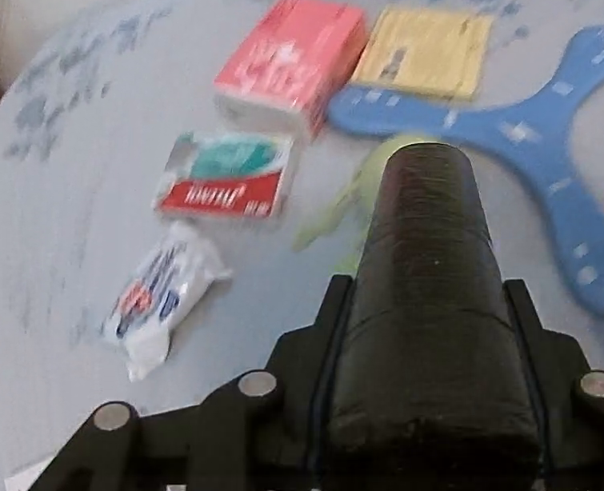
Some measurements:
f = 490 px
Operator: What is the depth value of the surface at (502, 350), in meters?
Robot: approximately 0.077m
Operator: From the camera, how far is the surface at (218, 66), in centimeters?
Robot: approximately 45.0cm
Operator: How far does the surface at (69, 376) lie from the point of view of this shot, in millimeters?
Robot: approximately 345mm
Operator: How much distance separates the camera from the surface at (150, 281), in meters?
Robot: approximately 0.331m
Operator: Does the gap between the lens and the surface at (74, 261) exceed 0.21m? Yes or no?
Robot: yes
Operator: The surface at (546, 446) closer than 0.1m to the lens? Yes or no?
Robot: yes
